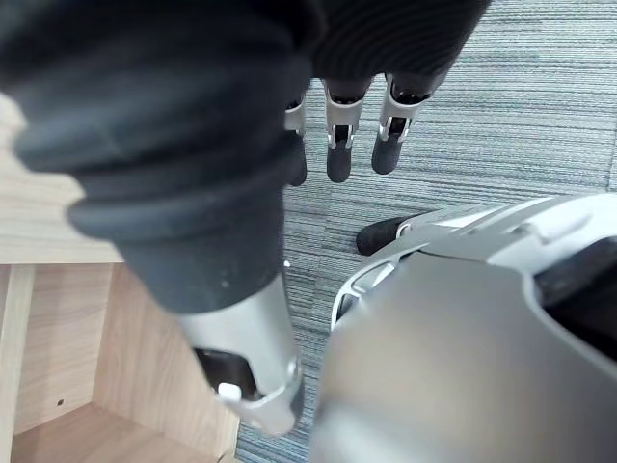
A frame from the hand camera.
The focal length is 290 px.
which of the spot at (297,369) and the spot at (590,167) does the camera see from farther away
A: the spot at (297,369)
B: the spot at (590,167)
B
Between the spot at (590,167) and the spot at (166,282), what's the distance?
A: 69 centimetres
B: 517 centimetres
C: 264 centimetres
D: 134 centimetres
A
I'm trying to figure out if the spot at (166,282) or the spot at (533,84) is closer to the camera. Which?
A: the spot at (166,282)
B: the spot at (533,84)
A
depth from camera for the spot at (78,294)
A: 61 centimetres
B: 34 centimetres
A
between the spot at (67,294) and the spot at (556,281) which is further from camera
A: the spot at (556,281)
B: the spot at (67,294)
B
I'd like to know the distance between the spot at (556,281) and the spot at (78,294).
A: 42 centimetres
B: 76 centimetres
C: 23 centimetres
B
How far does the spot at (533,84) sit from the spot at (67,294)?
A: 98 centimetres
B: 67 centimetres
A
